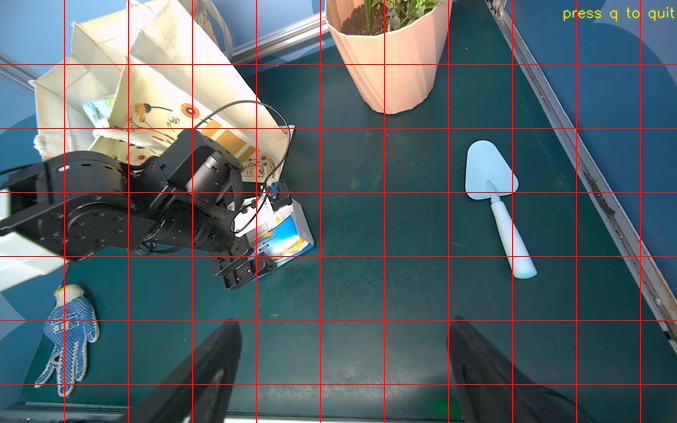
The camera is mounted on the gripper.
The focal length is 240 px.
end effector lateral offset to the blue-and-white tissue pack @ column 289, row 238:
left: 3.1 inches
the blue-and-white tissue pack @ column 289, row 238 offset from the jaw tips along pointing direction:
9.4 inches
